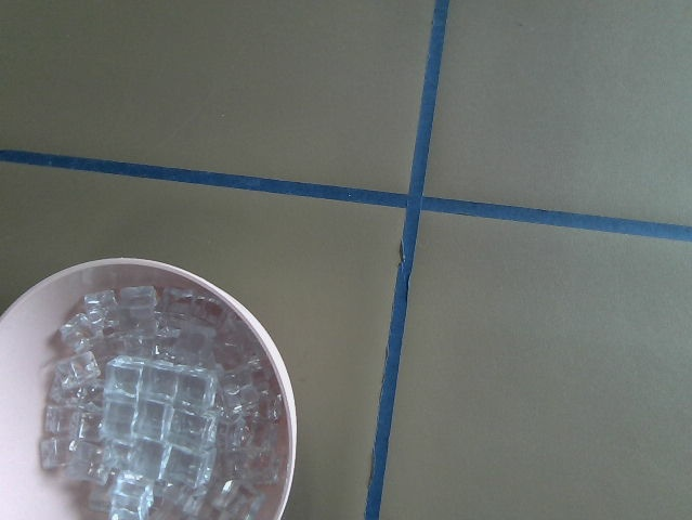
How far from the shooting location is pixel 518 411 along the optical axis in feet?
1.149

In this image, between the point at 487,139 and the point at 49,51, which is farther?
the point at 49,51

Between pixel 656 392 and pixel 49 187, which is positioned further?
pixel 49 187

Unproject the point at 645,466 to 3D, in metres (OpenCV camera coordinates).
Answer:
(0.204, 0.140, 0.339)

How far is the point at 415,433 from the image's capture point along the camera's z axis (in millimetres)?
358

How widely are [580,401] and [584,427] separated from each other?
18 millimetres

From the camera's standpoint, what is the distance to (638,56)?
1.137 feet

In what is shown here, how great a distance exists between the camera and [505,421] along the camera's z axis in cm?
35.1

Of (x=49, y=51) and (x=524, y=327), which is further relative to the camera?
(x=49, y=51)

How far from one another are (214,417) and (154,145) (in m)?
0.212

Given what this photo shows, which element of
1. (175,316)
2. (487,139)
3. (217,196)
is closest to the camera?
(175,316)

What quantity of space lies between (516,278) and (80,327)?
299 millimetres

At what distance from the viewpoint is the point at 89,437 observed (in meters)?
0.333

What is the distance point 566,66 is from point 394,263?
7.27 inches

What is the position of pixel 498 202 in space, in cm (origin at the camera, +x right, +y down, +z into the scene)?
(10.9, -4.1, 35.6)

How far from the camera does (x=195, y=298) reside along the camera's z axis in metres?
0.333

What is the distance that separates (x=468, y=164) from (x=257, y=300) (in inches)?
7.25

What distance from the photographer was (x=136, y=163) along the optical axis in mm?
391

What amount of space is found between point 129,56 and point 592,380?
0.422 meters

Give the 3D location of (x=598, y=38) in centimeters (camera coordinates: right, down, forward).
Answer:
(17.8, -15.6, 35.0)

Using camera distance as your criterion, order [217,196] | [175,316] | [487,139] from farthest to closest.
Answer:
[217,196] > [487,139] > [175,316]

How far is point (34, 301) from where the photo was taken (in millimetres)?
300

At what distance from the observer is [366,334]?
365 mm
